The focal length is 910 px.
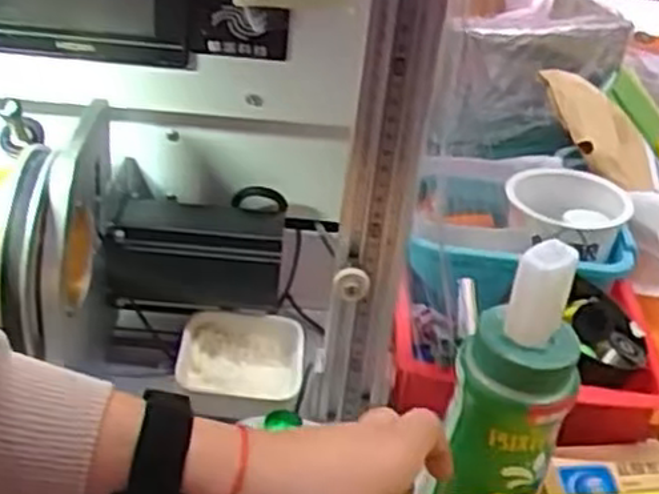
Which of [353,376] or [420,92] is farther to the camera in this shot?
[353,376]

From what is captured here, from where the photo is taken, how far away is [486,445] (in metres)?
0.494

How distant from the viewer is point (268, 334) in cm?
64.1

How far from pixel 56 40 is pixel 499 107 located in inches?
23.86

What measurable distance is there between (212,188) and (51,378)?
0.932 feet

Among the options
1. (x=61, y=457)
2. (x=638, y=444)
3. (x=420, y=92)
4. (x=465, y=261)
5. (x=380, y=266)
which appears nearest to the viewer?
(x=61, y=457)

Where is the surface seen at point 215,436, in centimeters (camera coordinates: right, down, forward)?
(-4.9, 8.1, 39.0)

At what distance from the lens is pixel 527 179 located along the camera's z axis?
738mm

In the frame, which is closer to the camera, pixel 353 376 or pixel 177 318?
pixel 353 376

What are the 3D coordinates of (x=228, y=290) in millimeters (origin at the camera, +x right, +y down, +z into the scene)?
(-68, 29, 606)

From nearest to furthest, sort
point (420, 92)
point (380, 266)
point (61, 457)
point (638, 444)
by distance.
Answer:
1. point (61, 457)
2. point (420, 92)
3. point (380, 266)
4. point (638, 444)

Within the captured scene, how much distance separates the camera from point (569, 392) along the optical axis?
48.2cm

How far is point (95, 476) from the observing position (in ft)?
1.227

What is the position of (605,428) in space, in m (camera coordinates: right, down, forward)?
(0.176, 0.116, 0.589)

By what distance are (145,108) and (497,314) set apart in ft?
0.857

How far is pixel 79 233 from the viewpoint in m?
0.509

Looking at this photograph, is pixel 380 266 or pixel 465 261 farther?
pixel 465 261

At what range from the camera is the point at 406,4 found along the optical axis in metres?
0.451

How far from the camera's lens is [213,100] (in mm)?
573

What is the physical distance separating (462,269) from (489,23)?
1.431 ft

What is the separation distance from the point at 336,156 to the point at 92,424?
1.026 ft

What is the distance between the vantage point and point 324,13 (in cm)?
53.9

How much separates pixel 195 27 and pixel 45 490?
29.5 cm
